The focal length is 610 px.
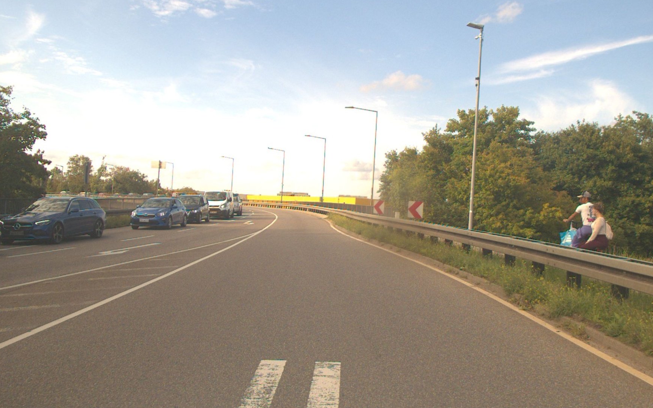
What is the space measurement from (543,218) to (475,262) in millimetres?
22398

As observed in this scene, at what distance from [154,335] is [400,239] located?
475 inches

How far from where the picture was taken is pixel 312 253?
54.1 ft

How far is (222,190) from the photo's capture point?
43707mm

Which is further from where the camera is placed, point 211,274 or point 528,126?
point 528,126

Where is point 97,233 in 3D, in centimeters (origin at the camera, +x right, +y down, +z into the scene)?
(-833, 102, 2205)

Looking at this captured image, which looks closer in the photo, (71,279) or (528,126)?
(71,279)

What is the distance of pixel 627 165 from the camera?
140ft

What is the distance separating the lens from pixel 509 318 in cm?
806

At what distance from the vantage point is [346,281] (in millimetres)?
11021

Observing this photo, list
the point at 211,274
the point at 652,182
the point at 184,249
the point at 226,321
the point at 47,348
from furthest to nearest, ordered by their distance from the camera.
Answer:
the point at 652,182
the point at 184,249
the point at 211,274
the point at 226,321
the point at 47,348

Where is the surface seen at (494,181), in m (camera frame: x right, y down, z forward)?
(9.33, -1.17, 33.64)

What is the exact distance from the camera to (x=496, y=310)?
335 inches

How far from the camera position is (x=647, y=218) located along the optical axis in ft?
130

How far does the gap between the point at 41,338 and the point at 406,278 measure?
690cm

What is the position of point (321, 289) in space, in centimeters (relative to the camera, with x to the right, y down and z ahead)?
(-8, 136, 1011)

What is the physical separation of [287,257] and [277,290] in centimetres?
533

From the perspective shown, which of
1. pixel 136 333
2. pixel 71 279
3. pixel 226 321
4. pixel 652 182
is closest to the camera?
pixel 136 333

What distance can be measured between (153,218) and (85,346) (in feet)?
73.8

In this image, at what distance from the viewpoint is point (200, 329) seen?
276 inches

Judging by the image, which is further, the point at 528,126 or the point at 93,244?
the point at 528,126

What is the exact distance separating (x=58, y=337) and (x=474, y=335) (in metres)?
4.64

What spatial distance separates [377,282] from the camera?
11128 mm
